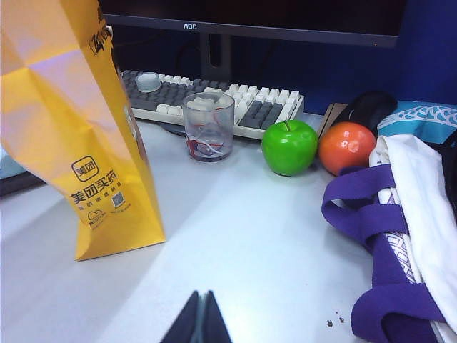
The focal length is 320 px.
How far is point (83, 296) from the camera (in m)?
0.310
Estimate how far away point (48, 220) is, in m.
0.398
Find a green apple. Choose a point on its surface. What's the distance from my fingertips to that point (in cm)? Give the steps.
Where the fingertips would meet: pixel (202, 296), depth ~ 9.6 cm
Green apple: pixel (289, 142), depth ~ 44.5 cm
Forward = object depth - fingertip depth = 44.5 - 9.6 = 34.9 cm
Right of the fingertips ~ 8.7 cm
Down from the fingertips ~ -7.5 cm
Distance = sqrt(forward**2 + right**2 + down**2) = sqrt(34.9**2 + 8.7**2 + (-7.5)**2) = 36.7 cm
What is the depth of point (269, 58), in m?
0.640
